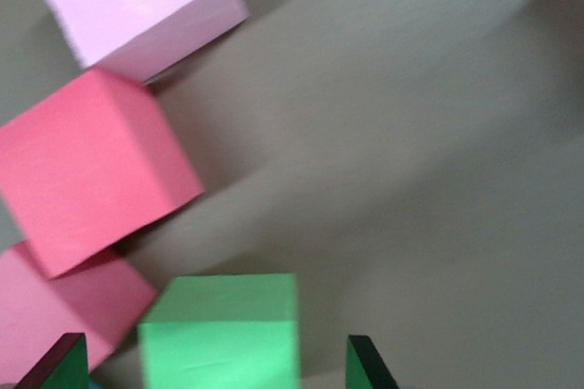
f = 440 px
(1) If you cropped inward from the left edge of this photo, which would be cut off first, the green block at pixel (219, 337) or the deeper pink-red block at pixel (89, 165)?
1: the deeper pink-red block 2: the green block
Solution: 1
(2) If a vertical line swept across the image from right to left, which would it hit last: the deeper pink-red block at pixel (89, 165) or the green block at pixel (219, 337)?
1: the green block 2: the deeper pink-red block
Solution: 2
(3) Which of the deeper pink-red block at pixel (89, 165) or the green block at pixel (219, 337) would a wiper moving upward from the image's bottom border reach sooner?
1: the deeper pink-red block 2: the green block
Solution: 2
